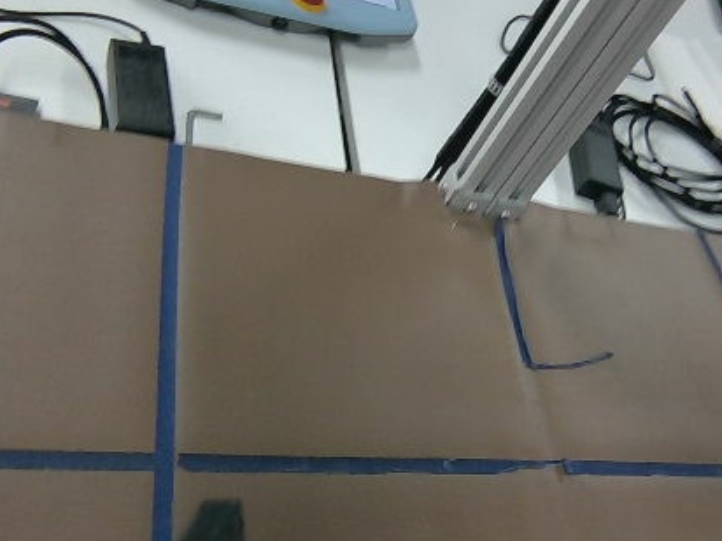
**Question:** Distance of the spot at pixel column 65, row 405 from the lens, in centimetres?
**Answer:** 44.4

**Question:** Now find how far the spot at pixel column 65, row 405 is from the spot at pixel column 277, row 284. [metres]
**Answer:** 0.149

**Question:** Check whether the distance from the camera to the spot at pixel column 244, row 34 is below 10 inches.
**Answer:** No.

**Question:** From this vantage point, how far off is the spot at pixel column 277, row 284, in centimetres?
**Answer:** 53.7

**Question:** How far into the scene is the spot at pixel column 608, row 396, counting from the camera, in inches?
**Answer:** 23.0

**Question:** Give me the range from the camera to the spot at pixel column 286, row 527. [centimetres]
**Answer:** 44.7

